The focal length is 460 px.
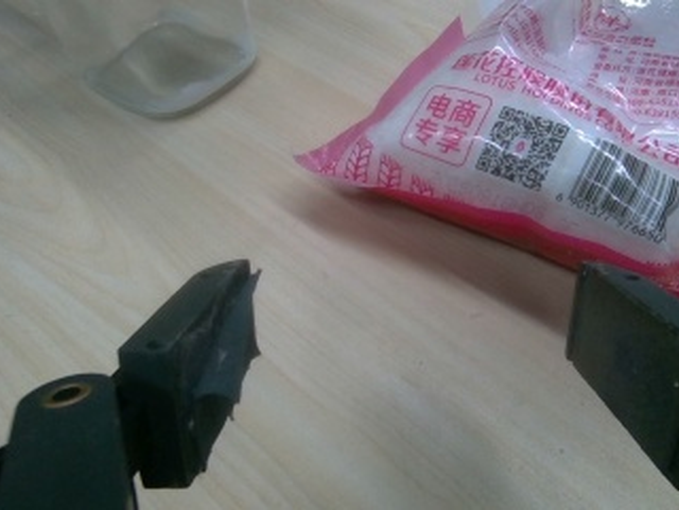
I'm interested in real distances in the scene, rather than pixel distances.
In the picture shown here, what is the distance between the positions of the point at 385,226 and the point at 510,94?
0.065 meters

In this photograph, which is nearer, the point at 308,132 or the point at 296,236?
the point at 296,236

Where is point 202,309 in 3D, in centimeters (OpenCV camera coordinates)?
(-2.1, 0.8, 7.3)

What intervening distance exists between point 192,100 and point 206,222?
0.239ft

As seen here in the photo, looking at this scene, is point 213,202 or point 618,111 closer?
point 618,111

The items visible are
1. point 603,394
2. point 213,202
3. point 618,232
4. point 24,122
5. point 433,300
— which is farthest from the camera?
point 24,122

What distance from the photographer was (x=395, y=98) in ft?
0.564

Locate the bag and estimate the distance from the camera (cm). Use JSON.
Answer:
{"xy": [576, 117], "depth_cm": 13.7}

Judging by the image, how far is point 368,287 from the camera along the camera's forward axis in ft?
0.543

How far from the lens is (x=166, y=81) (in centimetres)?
23.0

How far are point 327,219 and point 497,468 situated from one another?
0.105 metres

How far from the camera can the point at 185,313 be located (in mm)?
72

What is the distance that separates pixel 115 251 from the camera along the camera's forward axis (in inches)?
7.01

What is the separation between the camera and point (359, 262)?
172 mm

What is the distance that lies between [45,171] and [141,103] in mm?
52

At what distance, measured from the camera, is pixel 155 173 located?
0.198 m

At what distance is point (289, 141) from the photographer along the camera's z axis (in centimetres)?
20.6

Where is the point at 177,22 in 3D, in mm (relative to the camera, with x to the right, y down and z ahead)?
(-89, -128, 259)
